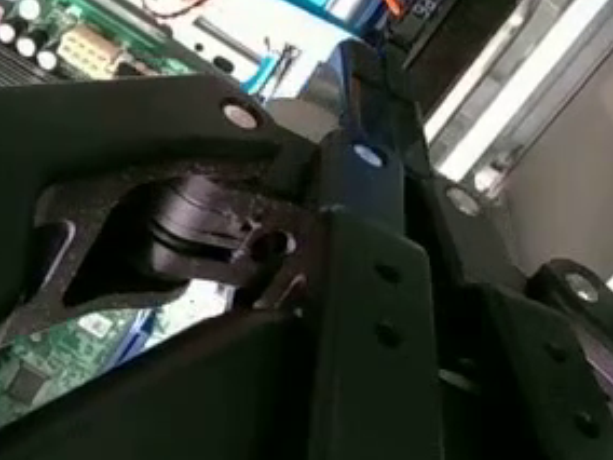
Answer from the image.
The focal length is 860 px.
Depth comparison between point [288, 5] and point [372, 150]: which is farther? point [288, 5]
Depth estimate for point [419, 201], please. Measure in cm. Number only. 12.7
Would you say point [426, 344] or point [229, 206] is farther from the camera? point [229, 206]
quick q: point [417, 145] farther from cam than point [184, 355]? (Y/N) Y
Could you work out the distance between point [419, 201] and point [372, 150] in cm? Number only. 1.1
